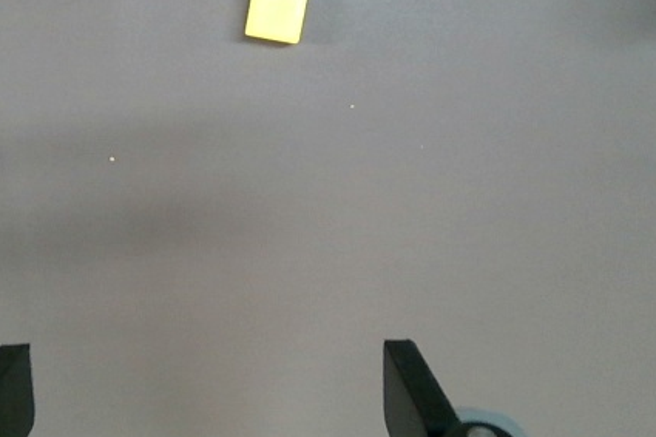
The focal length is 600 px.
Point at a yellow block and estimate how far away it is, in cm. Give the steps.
Pixel: (277, 13)
Edges: (248, 7), (303, 17)
Size in pixels = √((303 - 248)² + (17 - 7)²) = 56 px
True size ≈ 5.0 cm
Distance from the camera = focal length · true size / size in pixels = 600 · 5.0 / 56 = 53.6 cm
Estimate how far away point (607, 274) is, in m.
0.622
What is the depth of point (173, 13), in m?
0.581
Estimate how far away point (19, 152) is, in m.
0.602
